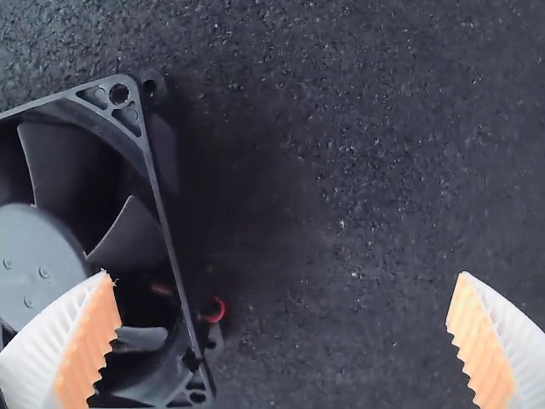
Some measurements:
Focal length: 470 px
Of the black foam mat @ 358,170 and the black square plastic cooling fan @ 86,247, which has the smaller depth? the black square plastic cooling fan
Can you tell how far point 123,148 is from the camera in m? approximately 0.104 m
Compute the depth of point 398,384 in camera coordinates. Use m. approximately 0.162 m
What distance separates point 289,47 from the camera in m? approximately 0.124 m
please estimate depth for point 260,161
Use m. approximately 0.134 m
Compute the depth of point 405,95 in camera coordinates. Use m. approximately 0.128 m
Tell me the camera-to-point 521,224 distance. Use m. approximately 0.141 m
